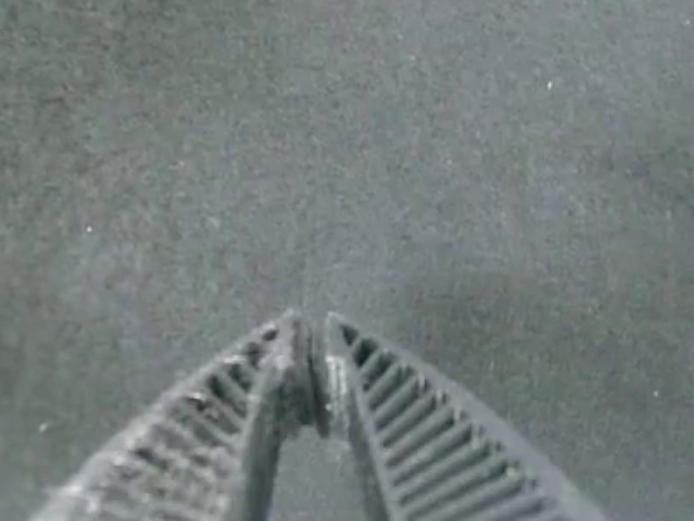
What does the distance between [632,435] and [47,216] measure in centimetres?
14.0

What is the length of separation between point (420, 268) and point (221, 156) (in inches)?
2.11

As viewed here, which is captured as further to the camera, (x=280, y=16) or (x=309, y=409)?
(x=280, y=16)

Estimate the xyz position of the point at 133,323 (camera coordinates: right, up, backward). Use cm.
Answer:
(-4.6, -1.4, -17.2)

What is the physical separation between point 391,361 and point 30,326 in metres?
0.090

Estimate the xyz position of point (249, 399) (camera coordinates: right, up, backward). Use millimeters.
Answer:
(-13, -19, -107)

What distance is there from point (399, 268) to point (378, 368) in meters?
0.067

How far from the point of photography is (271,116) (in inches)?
7.42

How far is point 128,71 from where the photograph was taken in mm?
188

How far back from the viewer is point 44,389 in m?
0.167

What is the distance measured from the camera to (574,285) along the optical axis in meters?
0.185

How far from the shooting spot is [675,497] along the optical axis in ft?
0.573

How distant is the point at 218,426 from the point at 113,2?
13.0cm

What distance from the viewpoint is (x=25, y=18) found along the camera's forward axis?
0.620 ft

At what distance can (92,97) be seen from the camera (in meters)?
0.185

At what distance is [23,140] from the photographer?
0.181 metres

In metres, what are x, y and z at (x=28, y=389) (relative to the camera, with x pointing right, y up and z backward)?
(-0.066, -0.027, -0.167)

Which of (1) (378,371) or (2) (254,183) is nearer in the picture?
(1) (378,371)

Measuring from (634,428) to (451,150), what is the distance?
77mm

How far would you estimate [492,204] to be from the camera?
18.8 centimetres
